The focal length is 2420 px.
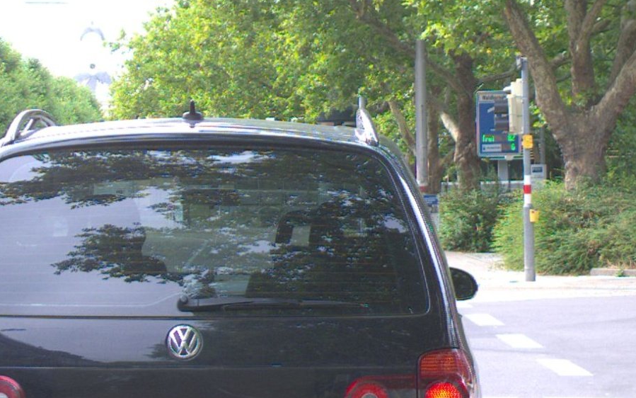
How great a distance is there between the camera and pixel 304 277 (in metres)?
6.54

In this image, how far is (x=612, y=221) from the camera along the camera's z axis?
3960 centimetres

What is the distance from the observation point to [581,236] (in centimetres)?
3943

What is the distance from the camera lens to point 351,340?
649 cm

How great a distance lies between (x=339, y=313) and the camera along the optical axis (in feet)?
21.4

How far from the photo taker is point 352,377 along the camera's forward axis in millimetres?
6497

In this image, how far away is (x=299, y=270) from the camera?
651 cm

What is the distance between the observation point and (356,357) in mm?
6502

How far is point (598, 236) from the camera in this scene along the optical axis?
39.1m
